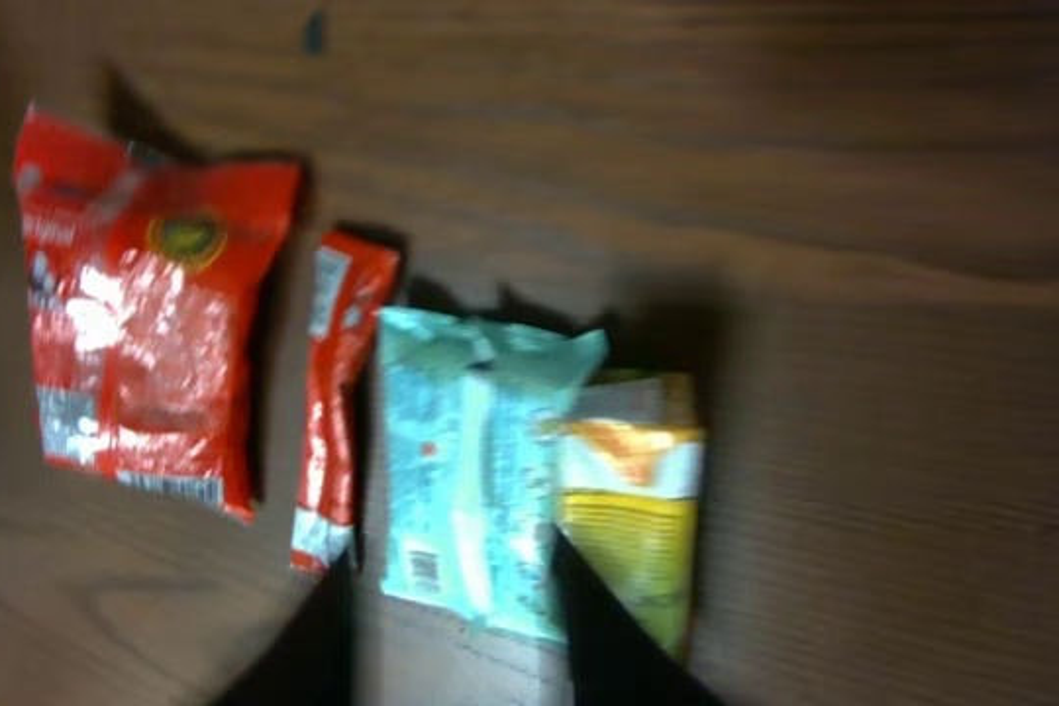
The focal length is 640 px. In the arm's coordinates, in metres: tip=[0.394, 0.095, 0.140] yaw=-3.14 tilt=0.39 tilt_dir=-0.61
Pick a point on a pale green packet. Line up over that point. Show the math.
Pale green packet: at (483, 379)
Going straight down, the gripper lands at: (561, 385)
Offset right in the image ≈ -0.027 m
Offset up in the image ≈ -0.002 m
Image right, in the arm's axes = (cos(yaw), sin(yaw)) = (cos(-3.14), sin(-3.14)) = (-1.000, -0.002)
Image up, in the arm's axes = (-sin(yaw), cos(yaw)) = (0.002, -1.000)
Move = offset right · image right + offset up · image up = -0.027 · (-1.000, -0.002) + (-0.002) · (0.002, -1.000) = (0.027, 0.002) m
New position = tip + move = (0.394, 0.095) + (0.027, 0.002) = (0.421, 0.097) m
Length of the move = √(0.027² + 0.002²) = 0.027 m
Lined up to begin with (within 0.02 m)? 0.027 ≥ 0.02, so no
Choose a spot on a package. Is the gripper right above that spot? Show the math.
Package: at (153, 234)
Going straight down, the gripper lands at: (561, 385)
Offset right in the image ≈ -0.152 m
Offset up in the image ≈ 0.046 m
Image right, in the arm's axes = (cos(yaw), sin(yaw)) = (cos(-3.14), sin(-3.14)) = (-1.000, -0.002)
Image up, in the arm's axes = (-sin(yaw), cos(yaw)) = (0.002, -1.000)
Move = offset right · image right + offset up · image up = -0.152 · (-1.000, -0.002) + 0.046 · (0.002, -1.000) = (0.152, -0.046) m
New position = tip + move = (0.394, 0.095) + (0.152, -0.046) = (0.546, 0.049) m
Length of the move = √(0.152² + (-0.046)²) = 0.159 m
Lined up (within 0.02 m)? 0.159 ≥ 0.02, so no
